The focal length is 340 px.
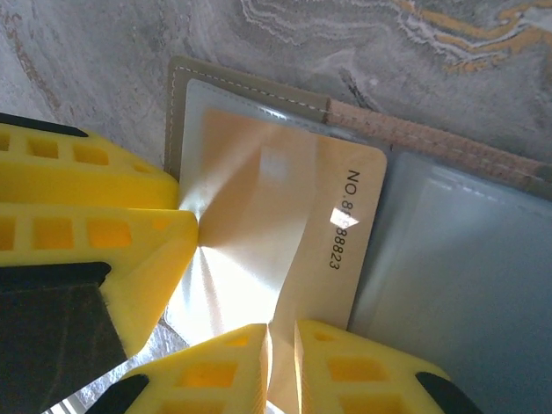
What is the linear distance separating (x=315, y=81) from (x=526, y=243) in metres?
0.058

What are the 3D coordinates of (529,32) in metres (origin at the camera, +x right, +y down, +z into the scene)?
(0.046, -0.032, 0.061)

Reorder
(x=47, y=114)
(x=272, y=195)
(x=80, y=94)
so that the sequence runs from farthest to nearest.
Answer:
(x=47, y=114) → (x=80, y=94) → (x=272, y=195)

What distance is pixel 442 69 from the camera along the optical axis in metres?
0.070

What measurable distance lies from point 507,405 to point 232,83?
105mm

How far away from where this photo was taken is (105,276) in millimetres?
74

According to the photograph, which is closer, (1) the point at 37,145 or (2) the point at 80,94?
(1) the point at 37,145

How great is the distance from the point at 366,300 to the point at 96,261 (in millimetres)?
64

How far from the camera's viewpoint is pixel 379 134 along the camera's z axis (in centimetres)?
7.9

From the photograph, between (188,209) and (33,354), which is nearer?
(33,354)

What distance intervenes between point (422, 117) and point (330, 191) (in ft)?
0.084

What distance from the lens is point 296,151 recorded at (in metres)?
0.085

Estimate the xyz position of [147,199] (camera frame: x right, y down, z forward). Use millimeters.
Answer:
(-42, -2, 113)

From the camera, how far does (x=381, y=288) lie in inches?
3.21

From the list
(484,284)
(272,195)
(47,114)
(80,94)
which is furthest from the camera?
(47,114)

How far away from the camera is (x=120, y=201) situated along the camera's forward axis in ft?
0.356

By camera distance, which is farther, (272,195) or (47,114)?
(47,114)

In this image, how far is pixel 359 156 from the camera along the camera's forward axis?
0.076m

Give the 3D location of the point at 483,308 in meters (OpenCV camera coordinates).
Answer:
(0.043, 0.021, 0.070)

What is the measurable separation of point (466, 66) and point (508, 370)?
63mm

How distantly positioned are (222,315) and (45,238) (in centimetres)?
5.8

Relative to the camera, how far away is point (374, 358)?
70 millimetres

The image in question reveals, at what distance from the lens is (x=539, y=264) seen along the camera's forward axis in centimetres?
6.4
